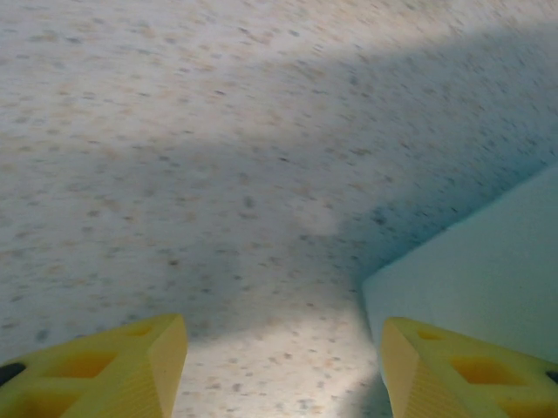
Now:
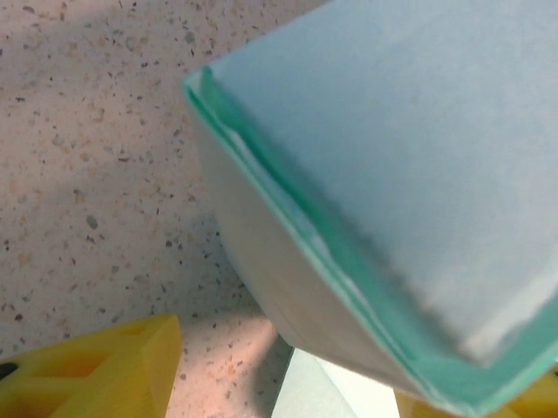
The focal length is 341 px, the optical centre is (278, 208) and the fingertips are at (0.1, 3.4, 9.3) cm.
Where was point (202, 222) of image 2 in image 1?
[333, 228]
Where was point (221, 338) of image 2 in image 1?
[327, 331]
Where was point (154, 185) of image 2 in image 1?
[303, 186]
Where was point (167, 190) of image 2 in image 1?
[312, 193]
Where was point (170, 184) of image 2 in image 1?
[315, 189]
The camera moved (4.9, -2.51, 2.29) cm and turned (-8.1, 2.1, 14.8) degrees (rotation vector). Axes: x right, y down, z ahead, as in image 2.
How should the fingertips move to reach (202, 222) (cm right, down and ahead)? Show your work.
Match in image 1: (333, 228)
Lens distortion: small
Corrected for the turn = (333, 228) rotated by (8.1, -2.1, -14.8) degrees = (318, 167)
Parallax in x = 318 - 202 = 116 px
Pixels from centre = 318 - 278 = 40 px
Depth = (focal length * move right - pixels from centre * move ahead) / parallax = (341 * 4.9 - 40 * 2.29) / 116 = (1670.9 - 91.6) / 116 = 1579.3 / 116 = 13.6 cm
Right of the camera = (x - centre x) * depth / focal length = (202 - 278) * 13.6 / 341 = -3.0 cm
Down from the camera = (y - centre y) * depth / focal length = (222 - 208) * 13.6 / 341 = 0.6 cm
From the fingertips = (right, down, depth) - fingertips = (-3.0, 0.6, 13.6) - (0.1, 3.4, 9.3) = (-3.1, -2.8, 4.3) cm
Between the fingers? no
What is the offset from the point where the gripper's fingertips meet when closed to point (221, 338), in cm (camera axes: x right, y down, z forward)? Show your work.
Match in image 1: (327, 331)
Lens distortion: small
Corrected for the turn = (327, 331) rotated by (8.1, -2.1, -14.8) degrees = (335, 265)
Parallax in x = 335 - 221 = 114 px
Pixels from centre = 335 - 278 = 57 px
Depth = (focal length * move right - pixels from centre * move ahead) / parallax = (341 * 4.9 - 57 * 2.29) / 114 = (1670.9 - 130.53) / 114 = 1540.37 / 114 = 13.5 cm
Right of the camera = (x - centre x) * depth / focal length = (221 - 278) * 13.5 / 341 = -2.3 cm
Down from the camera = (y - centre y) * depth / focal length = (338 - 208) * 13.5 / 341 = 5.1 cm
From the fingertips = (right, down, depth) - fingertips = (-2.3, 5.1, 13.5) - (0.1, 3.4, 9.3) = (-2.4, 1.7, 4.2) cm
Between the fingers? no
